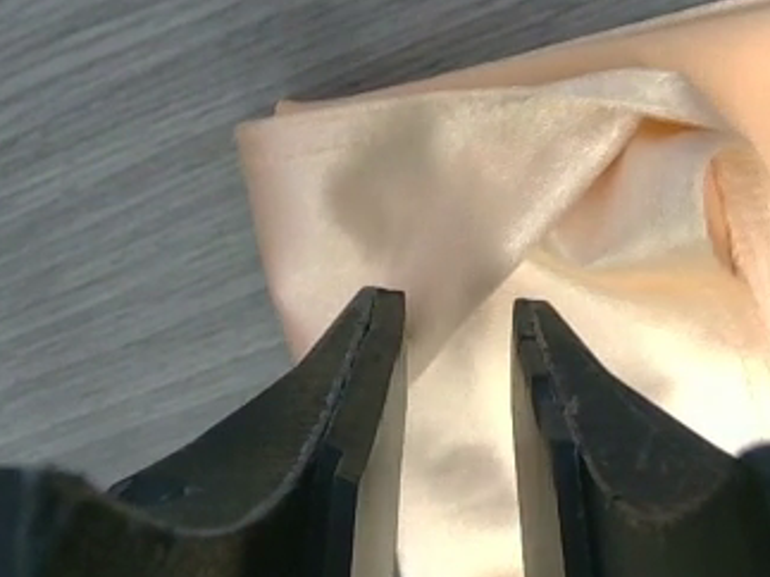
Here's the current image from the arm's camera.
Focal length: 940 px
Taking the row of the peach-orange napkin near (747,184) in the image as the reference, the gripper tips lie below it.
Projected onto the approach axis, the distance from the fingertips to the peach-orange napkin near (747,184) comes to 3.0 centimeters.
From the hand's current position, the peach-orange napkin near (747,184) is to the right.
